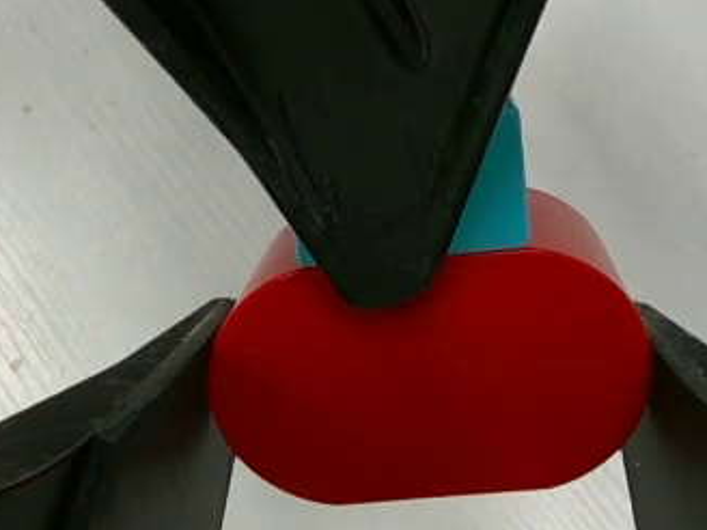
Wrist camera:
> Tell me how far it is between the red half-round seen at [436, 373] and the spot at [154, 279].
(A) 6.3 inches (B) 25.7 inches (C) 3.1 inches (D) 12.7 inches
(A) 6.3 inches
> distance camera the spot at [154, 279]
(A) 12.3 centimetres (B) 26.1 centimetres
(B) 26.1 centimetres
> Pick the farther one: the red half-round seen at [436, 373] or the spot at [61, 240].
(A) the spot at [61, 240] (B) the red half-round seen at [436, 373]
(A) the spot at [61, 240]
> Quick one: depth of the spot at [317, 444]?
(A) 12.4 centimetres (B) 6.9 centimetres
(A) 12.4 centimetres
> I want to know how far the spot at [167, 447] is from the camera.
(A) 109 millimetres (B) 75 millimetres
(A) 109 millimetres
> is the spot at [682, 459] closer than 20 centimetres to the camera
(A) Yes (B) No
(A) Yes
